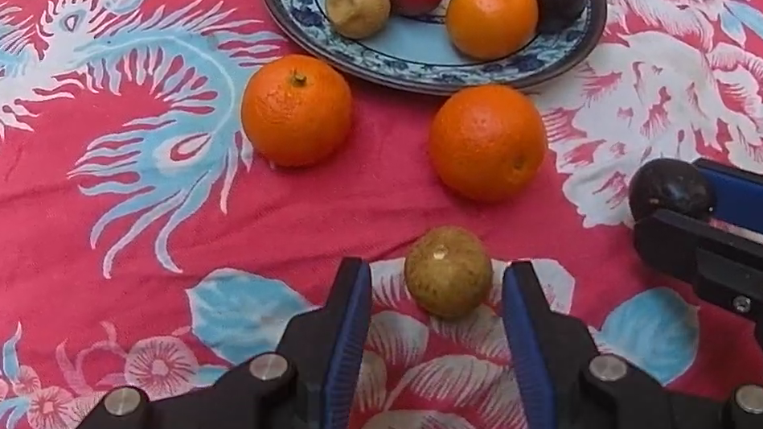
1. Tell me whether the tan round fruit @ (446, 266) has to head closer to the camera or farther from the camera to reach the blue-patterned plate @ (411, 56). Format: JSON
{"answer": "farther"}
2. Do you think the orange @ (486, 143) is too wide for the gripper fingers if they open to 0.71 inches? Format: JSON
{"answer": true}
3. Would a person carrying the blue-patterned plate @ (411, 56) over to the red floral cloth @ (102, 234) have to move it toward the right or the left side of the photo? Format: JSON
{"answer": "left"}
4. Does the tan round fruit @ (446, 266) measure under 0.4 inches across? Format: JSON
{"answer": false}
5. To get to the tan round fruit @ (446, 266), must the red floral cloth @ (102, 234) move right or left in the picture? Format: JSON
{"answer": "right"}
